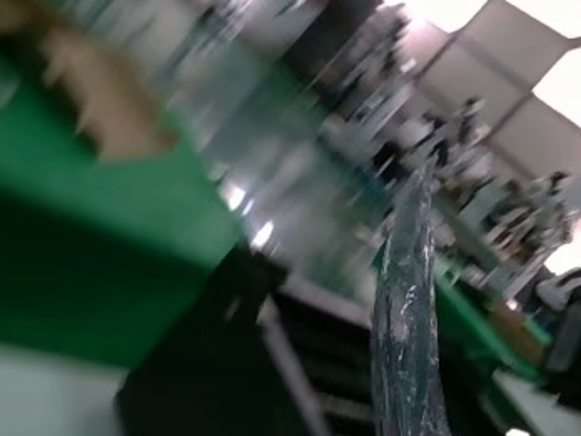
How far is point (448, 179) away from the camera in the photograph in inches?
192.36

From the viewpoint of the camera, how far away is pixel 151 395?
505mm

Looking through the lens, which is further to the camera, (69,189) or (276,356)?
(69,189)

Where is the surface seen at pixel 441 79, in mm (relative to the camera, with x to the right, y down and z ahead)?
(2196, -2012, 9280)

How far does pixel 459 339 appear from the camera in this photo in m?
1.69

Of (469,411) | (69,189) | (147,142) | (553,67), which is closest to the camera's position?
(469,411)

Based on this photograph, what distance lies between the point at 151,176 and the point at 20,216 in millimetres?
285

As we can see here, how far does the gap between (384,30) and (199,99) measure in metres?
4.13

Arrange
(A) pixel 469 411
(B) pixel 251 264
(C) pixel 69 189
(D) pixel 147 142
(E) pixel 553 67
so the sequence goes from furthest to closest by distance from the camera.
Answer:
1. (E) pixel 553 67
2. (D) pixel 147 142
3. (C) pixel 69 189
4. (A) pixel 469 411
5. (B) pixel 251 264

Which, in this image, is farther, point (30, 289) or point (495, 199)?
point (495, 199)

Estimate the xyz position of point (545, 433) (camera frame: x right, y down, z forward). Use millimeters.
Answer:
(611, 519, 1517)

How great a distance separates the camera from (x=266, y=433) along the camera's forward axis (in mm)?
410

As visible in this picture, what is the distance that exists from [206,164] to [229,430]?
86.2 centimetres

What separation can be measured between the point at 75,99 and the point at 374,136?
21.030ft

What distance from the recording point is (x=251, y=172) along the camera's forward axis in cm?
498.2

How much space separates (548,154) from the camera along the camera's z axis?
804.5cm

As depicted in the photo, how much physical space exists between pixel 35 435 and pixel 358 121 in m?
6.76

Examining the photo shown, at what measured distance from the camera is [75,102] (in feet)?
3.09

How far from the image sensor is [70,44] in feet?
3.43

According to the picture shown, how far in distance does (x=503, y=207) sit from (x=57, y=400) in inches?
156.61

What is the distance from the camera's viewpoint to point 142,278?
2.939ft

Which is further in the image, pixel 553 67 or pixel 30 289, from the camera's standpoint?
pixel 553 67

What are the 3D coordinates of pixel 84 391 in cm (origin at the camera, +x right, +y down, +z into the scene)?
(-15.5, 13.2, 52.6)
